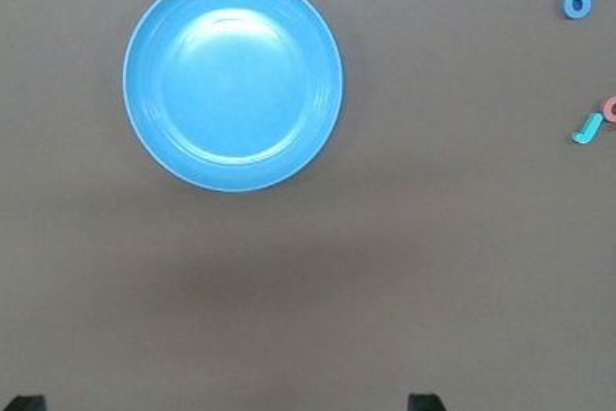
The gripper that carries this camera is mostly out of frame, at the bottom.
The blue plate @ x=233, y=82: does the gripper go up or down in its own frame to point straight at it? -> Up
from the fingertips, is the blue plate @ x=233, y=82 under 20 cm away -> Nope
